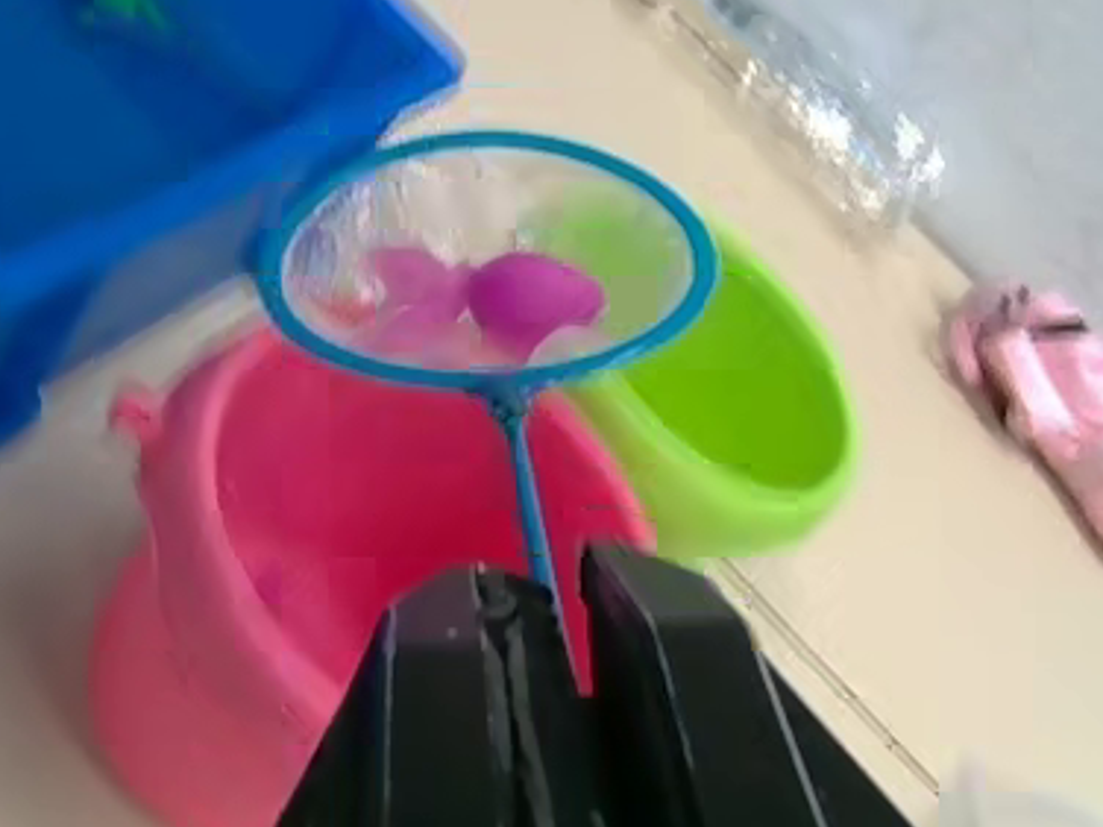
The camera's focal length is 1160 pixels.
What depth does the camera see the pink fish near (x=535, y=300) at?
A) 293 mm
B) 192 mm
B) 192 mm
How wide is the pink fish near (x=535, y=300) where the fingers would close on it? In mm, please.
18 mm.
